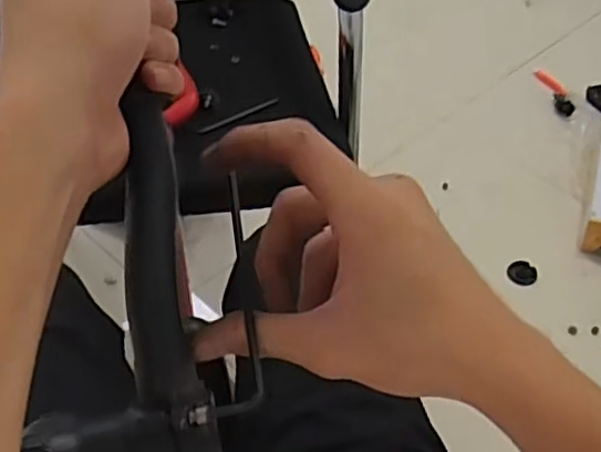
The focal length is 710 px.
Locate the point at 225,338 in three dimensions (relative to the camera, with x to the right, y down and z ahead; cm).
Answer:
(-3.2, 4.8, 29.6)

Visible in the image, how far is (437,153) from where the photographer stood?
5.109 ft

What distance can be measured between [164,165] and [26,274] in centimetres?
8.4

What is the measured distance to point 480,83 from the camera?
1.711 metres

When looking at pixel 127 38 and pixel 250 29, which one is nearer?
pixel 127 38

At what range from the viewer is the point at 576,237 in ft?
4.574

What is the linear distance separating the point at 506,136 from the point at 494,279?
41.5 centimetres

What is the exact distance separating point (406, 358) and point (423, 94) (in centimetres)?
145.2

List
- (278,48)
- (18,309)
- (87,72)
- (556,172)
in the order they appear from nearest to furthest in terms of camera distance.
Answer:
(18,309), (87,72), (278,48), (556,172)

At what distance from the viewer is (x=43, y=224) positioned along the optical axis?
245 mm

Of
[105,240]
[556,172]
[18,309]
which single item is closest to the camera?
[18,309]

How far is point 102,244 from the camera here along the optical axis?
1.354 meters

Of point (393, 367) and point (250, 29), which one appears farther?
point (250, 29)

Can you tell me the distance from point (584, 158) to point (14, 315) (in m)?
1.504

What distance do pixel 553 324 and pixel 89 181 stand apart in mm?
1152

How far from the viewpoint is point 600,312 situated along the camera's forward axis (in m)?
1.268

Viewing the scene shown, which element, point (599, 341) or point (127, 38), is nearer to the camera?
point (127, 38)

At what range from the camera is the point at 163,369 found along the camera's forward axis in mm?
284

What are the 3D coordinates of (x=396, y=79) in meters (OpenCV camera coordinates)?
(0.221, -0.333, 1.668)

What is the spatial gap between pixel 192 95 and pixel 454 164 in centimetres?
82.7

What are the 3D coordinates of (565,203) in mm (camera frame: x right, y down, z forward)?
(547, -45, 1478)

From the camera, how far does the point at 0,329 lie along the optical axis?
8.78 inches

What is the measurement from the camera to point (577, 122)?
1.612 metres
